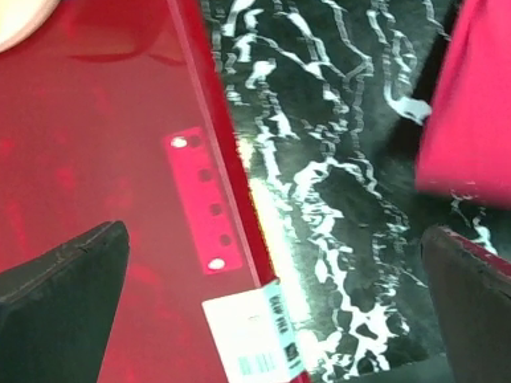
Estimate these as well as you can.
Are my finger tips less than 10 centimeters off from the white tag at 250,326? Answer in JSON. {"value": false}
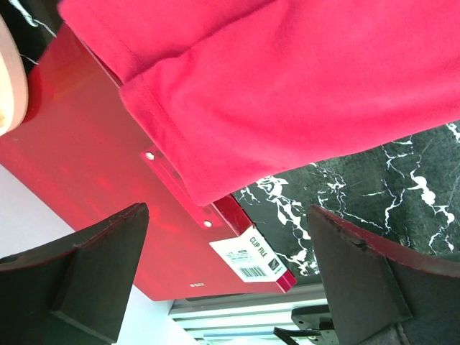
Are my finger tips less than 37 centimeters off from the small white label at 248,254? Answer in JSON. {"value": true}
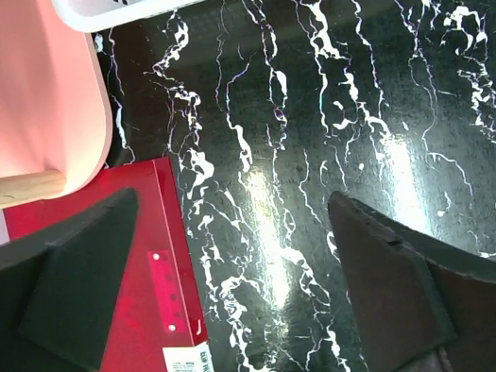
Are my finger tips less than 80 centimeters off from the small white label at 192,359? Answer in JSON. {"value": true}
